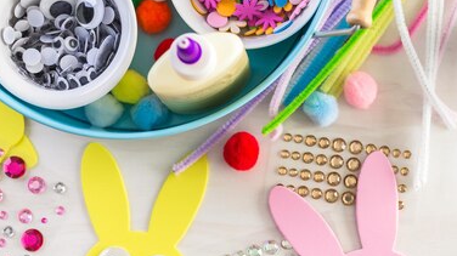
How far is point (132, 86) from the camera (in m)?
0.622
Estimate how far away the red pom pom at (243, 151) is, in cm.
63.3
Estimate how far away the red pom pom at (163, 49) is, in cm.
62.7
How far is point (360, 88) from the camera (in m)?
0.643
